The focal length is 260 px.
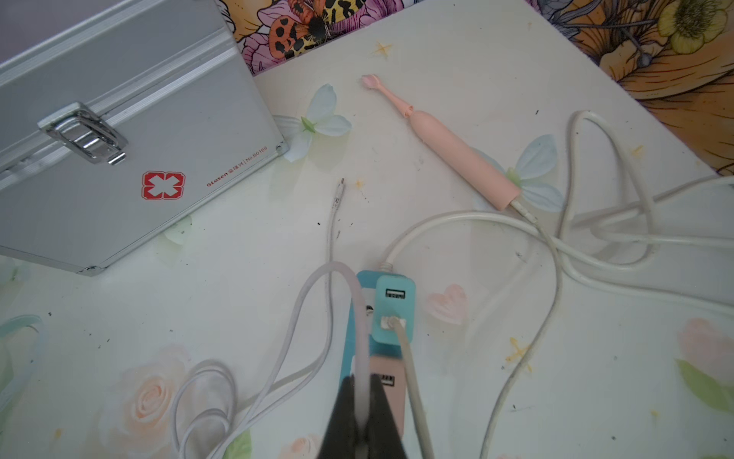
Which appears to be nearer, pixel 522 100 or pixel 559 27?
pixel 522 100

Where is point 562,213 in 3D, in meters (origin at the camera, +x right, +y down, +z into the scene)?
(0.199, -0.024, 0.253)

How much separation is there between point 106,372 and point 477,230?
15.19 inches

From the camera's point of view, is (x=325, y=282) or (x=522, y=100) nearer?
(x=325, y=282)

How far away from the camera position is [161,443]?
0.224 metres

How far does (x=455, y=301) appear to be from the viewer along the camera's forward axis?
9.30 inches

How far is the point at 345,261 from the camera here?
25.9cm

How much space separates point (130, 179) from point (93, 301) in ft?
0.473

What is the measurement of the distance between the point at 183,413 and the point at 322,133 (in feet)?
0.989

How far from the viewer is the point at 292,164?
0.999ft

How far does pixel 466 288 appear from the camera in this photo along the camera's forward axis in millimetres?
239

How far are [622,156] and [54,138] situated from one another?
1.608 feet

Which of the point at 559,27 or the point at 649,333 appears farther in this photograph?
the point at 559,27

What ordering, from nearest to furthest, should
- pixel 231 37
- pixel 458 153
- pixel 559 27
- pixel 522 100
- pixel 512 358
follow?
pixel 231 37 → pixel 512 358 → pixel 458 153 → pixel 522 100 → pixel 559 27

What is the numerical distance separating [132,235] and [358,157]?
0.844ft

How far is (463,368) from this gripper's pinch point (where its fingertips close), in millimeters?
160

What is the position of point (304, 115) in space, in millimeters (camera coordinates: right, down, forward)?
(-71, -147, 326)

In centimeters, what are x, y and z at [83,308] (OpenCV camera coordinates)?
(-29.5, 6.7, 27.3)

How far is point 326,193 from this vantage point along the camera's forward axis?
0.287 metres

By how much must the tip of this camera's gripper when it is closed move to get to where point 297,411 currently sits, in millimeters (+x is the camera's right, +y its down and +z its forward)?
(-55, 87, 126)

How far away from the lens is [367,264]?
256 mm

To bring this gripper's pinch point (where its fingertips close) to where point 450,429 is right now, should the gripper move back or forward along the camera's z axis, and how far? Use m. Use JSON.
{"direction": "forward", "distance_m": 0.111}

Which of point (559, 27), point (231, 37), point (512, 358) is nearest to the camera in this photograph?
point (231, 37)

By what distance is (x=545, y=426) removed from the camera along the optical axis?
20.1cm

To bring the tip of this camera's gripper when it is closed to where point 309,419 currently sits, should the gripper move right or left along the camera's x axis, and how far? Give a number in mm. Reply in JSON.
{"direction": "left", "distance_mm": 44}

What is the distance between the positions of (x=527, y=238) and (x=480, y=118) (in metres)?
0.142

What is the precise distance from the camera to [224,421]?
0.734ft
